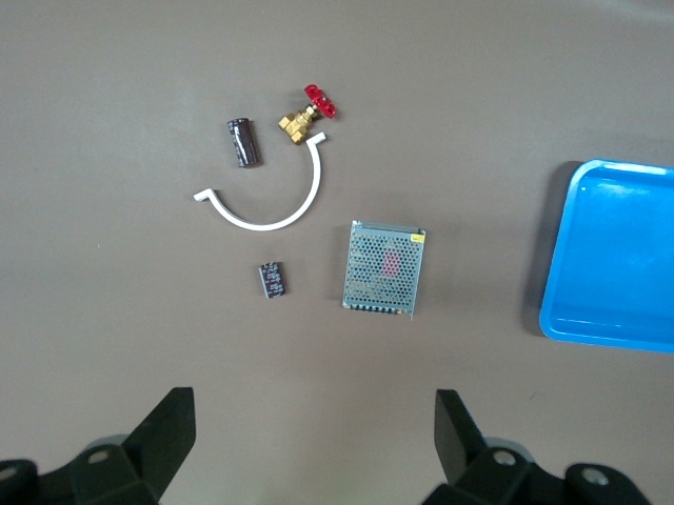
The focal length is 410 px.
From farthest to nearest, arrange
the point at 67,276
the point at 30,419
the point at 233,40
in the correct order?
the point at 30,419, the point at 67,276, the point at 233,40

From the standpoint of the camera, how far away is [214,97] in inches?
21.88

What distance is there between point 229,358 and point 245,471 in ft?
0.67

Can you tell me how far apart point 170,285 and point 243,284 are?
0.362 ft

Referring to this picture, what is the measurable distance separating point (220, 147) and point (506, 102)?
401 millimetres

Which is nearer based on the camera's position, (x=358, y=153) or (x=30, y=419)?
(x=358, y=153)

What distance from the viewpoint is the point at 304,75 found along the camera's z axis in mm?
552

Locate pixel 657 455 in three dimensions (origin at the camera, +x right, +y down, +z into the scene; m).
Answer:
(0.524, 0.327, 0.670)

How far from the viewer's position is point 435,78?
0.55m

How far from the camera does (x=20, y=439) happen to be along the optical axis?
65.3 cm

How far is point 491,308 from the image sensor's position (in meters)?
0.62

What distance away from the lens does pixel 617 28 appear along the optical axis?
0.54 metres

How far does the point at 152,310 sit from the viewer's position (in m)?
0.61

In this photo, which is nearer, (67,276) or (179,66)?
(179,66)

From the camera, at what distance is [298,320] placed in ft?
2.03

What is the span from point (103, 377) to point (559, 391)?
72.2 cm

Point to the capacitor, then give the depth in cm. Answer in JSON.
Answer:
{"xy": [243, 141], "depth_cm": 54.3}

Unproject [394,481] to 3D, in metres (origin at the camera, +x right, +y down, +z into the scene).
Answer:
(0.090, 0.374, 0.675)
